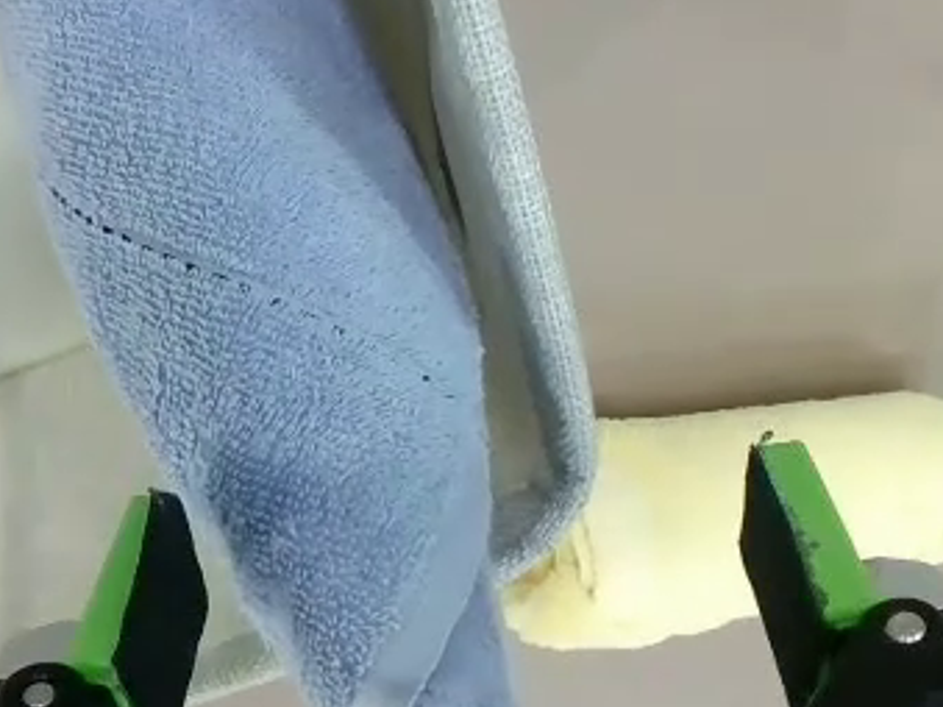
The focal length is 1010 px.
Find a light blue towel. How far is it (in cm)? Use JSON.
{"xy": [212, 199], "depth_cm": 16.3}
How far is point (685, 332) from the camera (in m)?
0.362
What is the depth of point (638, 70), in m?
0.310
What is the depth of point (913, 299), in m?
0.386
